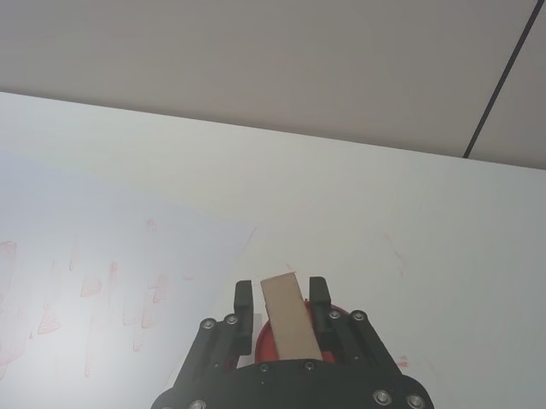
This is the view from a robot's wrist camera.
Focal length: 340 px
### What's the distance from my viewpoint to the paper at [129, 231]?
The depth is 0.253 m.

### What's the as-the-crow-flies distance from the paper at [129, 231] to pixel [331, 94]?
The distance is about 0.233 m.

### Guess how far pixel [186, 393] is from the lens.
Roughly 0.100 m from the viewpoint.

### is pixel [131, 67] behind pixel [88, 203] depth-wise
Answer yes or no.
yes

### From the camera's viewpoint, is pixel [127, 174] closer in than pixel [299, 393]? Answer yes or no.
no

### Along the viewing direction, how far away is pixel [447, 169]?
Somewhere near 0.323 m.

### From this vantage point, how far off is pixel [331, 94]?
It's roughly 0.344 m from the lens.

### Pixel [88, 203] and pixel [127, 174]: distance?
My estimate is 0.043 m.

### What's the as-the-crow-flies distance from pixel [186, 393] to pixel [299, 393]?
Around 0.034 m.

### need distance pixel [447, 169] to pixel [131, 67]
approx 0.352 m

